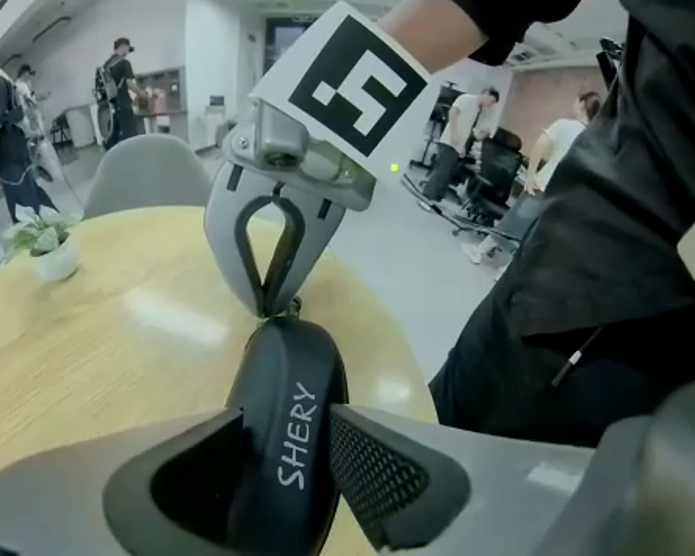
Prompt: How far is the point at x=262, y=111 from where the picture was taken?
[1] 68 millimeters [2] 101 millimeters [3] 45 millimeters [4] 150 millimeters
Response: [2]

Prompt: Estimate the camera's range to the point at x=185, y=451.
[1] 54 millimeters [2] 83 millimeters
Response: [1]

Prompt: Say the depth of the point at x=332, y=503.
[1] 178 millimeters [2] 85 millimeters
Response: [2]

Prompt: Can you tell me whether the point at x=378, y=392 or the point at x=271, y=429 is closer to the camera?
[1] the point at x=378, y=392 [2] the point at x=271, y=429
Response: [2]

